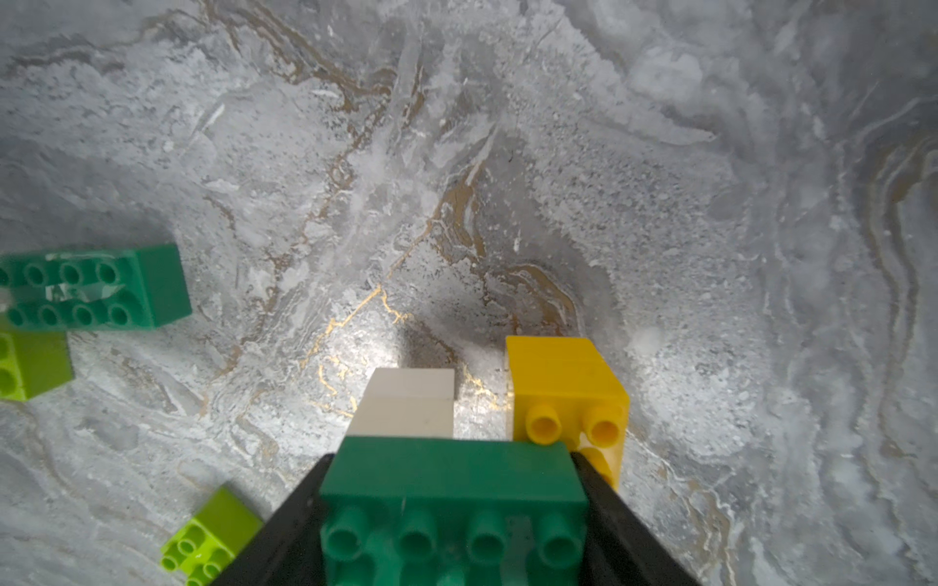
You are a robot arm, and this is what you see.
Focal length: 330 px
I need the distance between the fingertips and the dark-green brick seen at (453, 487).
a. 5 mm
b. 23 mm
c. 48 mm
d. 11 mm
b
